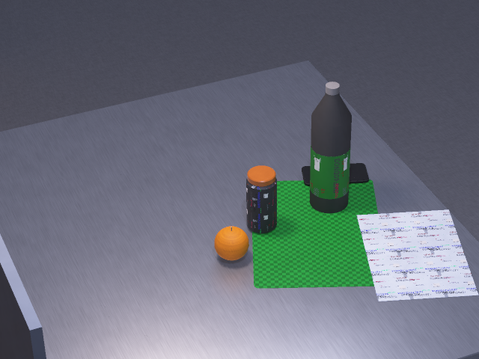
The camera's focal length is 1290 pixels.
Query: How far does the bottle seen at (330, 152) lie from the point of view of this shot, in meters?
Result: 2.8 m
Query: Need depth of the surface at (400, 294) from the camera. In meters, please.
Result: 2.7 m
Query: What's the distance from my viewpoint to the surface at (156, 269), in meters?
Result: 2.8 m
Query: Which is farther out, the jar seen at (261, 199) or the surface at (468, 101)?
Result: The surface at (468, 101)
